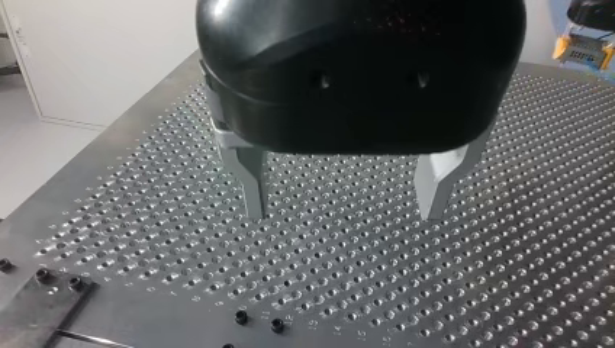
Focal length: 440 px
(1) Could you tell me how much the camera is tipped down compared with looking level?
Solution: 37 deg
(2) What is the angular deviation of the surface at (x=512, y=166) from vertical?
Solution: 90 deg
